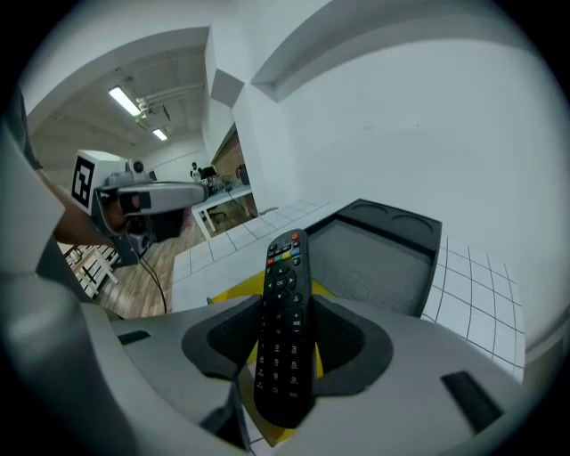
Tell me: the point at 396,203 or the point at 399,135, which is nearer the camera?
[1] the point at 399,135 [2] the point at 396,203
[1]
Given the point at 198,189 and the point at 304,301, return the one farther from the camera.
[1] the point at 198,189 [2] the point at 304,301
[1]
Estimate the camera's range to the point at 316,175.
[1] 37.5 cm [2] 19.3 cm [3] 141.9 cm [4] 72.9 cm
[4]
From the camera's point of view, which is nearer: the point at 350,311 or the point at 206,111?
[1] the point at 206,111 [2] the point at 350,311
[2]
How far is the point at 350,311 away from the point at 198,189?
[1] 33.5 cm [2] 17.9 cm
[2]
